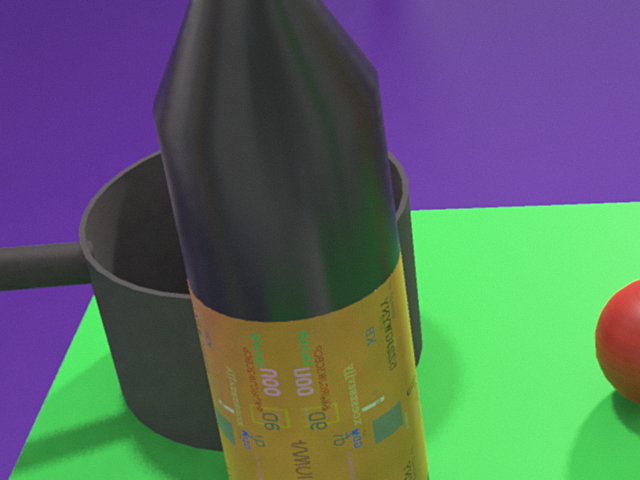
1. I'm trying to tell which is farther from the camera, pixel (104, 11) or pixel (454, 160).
Pixel (104, 11) sits farther back.
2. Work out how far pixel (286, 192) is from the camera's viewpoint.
About 0.60 m.
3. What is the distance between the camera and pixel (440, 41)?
Looks like 2.72 m.
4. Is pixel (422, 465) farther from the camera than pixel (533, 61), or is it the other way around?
Pixel (533, 61) lies farther out.
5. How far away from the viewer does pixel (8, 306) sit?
The camera is 2.20 m from pixel (8, 306).
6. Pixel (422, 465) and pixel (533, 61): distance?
1.97 m or so.
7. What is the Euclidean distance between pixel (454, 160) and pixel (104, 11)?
Roughly 0.93 m in a straight line.
